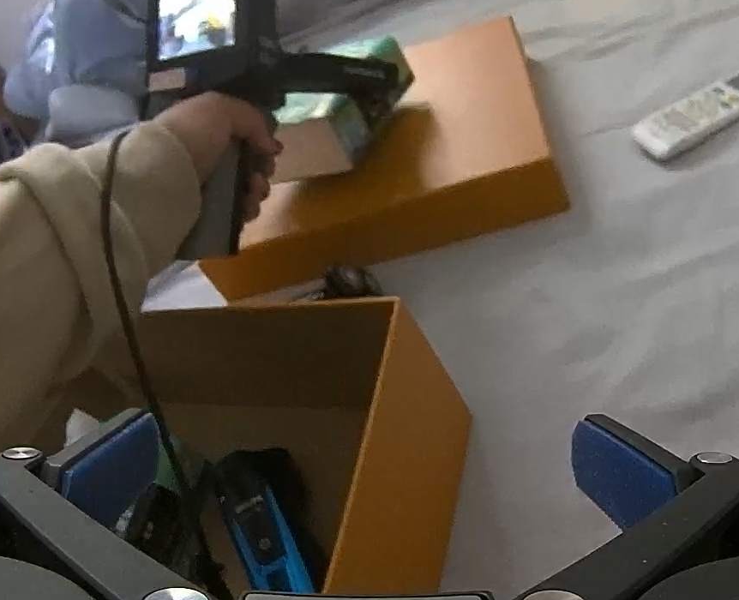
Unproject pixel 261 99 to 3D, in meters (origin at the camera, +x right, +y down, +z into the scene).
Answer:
(-0.067, -0.122, 0.379)

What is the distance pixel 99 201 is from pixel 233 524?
0.187m

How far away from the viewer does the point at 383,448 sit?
264 mm

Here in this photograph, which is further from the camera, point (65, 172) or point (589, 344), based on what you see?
point (589, 344)

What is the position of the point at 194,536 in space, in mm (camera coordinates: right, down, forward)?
(-107, 147, 370)

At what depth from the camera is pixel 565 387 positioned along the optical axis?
35.3 cm

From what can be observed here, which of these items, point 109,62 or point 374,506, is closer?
point 374,506

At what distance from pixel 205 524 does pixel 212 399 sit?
91 mm

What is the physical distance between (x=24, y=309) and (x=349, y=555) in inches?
7.04

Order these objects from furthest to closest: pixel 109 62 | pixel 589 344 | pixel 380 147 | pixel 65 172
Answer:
1. pixel 109 62
2. pixel 380 147
3. pixel 589 344
4. pixel 65 172

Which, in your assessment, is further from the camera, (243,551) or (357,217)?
(357,217)

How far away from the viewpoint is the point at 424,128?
1.646 feet

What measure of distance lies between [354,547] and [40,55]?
1.210m

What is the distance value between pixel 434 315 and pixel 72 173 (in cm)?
24.8

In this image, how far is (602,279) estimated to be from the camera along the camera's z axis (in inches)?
15.30

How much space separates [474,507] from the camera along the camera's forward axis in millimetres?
331

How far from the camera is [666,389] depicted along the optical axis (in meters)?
0.322

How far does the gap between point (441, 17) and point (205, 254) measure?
526 mm

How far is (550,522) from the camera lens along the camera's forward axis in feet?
1.007

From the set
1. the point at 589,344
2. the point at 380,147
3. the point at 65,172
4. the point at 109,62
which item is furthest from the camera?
the point at 109,62

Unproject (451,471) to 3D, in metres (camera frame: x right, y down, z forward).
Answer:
(0.043, 0.091, 0.332)

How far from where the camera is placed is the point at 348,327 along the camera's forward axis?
12.45 inches

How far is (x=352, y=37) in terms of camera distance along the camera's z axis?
81.7 centimetres
